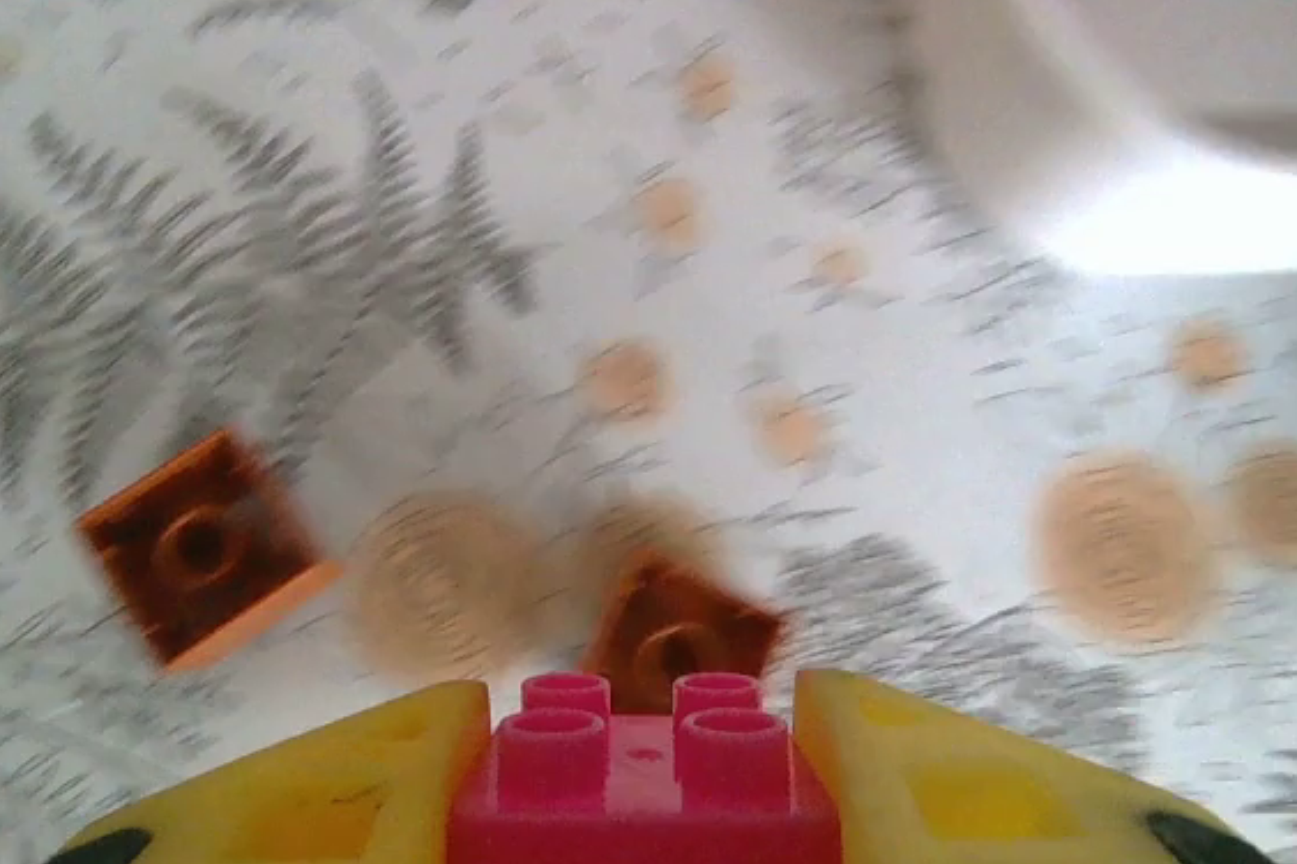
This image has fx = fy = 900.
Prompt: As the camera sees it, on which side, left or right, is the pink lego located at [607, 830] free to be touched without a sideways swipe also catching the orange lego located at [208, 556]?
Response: right

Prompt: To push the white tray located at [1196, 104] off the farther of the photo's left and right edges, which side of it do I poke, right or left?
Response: right

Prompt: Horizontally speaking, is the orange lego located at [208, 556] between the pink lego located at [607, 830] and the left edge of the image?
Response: yes

